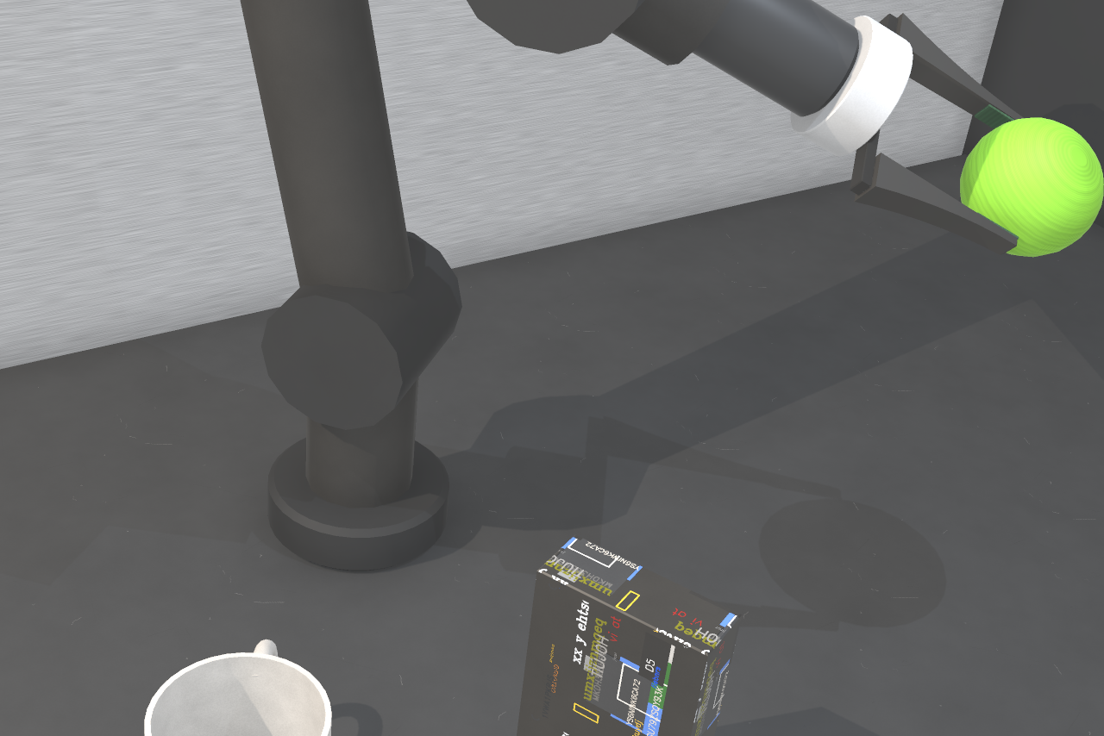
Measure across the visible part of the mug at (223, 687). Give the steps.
Actual size ≈ 8.1 cm
Edge pixels: (159, 687), (323, 687)
Size in pixels = 323 − 159 = 164 px
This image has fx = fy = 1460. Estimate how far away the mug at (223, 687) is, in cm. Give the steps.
Depth = focal length × actual size ÷ size in pixels = 1460 × 8.1 ÷ 164 = 72.1 cm
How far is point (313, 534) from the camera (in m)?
0.931
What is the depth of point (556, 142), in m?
1.300
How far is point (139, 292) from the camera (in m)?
1.137
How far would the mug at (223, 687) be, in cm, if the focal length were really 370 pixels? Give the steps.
Depth = focal length × actual size ÷ size in pixels = 370 × 8.1 ÷ 164 = 18.3 cm
